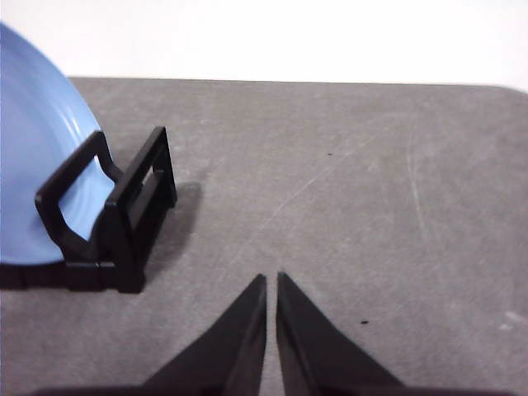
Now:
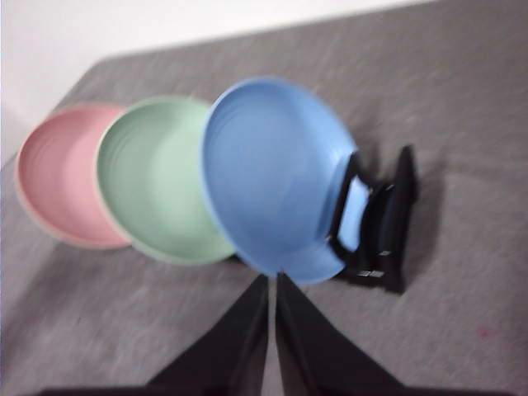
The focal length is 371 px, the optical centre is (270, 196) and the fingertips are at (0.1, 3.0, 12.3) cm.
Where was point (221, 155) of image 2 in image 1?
out of view
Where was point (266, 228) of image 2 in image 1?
out of view
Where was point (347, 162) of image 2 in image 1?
[88, 138]
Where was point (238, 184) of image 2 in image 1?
out of view
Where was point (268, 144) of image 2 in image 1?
out of view
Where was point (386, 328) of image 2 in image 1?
[111, 332]
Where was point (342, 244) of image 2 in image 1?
[62, 221]
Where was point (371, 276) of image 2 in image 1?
[98, 267]
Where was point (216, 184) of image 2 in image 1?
out of view
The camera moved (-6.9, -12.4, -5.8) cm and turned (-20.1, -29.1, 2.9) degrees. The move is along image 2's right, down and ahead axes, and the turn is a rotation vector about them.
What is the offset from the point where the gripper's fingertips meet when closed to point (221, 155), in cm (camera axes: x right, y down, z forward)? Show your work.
Match in image 1: out of view, so can't triangulate
Depth: about 33.8 cm
Right of the camera = (x - centre x) * depth / focal length = (221 - 270) * 33.8 / 371 = -4.5 cm
Down from the camera = (y - centre y) * depth / focal length = (155 - 196) * 33.8 / 371 = -3.7 cm
From the fingertips = (right, down, depth) - fingertips = (-4.5, -3.7, 33.8) - (0.1, 3.0, 12.3) = (-4.6, -6.7, 21.5) cm
Would the fingertips close on that exact spot? no
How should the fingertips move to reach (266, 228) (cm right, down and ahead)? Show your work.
Match in image 1: out of view, so can't triangulate
Depth: about 35.3 cm
Right of the camera = (x - centre x) * depth / focal length = (266 - 270) * 35.3 / 371 = -0.4 cm
Down from the camera = (y - centre y) * depth / focal length = (228 - 196) * 35.3 / 371 = 3.0 cm
From the fingertips = (right, down, depth) - fingertips = (-0.4, 3.0, 35.3) - (0.1, 3.0, 12.3) = (-0.5, 0.0, 23.0) cm
Would the fingertips close on that exact spot? no
